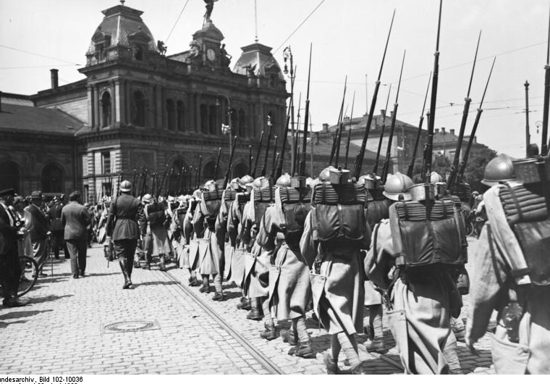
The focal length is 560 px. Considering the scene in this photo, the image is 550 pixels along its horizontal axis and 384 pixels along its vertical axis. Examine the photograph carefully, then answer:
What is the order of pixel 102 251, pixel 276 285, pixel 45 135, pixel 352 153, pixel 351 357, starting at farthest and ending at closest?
1. pixel 352 153
2. pixel 45 135
3. pixel 102 251
4. pixel 276 285
5. pixel 351 357

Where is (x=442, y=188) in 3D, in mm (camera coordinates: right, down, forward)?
(1769, -42, 5896)

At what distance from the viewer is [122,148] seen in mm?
45544

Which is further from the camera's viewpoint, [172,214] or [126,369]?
[172,214]

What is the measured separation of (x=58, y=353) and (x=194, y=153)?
45.9 metres

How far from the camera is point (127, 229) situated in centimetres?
1153

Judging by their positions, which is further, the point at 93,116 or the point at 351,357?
the point at 93,116

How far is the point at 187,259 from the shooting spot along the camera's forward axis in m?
13.2

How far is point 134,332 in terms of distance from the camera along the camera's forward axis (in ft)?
25.4

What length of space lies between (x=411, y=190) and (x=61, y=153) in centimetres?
4686

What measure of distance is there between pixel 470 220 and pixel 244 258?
5.49 m

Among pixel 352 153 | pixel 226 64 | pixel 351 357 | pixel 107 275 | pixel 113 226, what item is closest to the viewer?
pixel 351 357

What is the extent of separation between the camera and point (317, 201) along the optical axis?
595cm

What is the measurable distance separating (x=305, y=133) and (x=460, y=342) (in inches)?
165

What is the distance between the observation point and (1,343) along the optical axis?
740 centimetres

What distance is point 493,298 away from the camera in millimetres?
3825

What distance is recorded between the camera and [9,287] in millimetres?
10221

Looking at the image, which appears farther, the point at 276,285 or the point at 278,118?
the point at 278,118

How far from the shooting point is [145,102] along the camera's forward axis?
1886 inches

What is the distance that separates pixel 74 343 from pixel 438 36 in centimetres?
579

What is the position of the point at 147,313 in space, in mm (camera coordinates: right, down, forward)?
(-2081, 1975, 9147)

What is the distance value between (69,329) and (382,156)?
193 ft

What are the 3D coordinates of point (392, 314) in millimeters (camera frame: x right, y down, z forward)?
(1005, 1048, 4780)
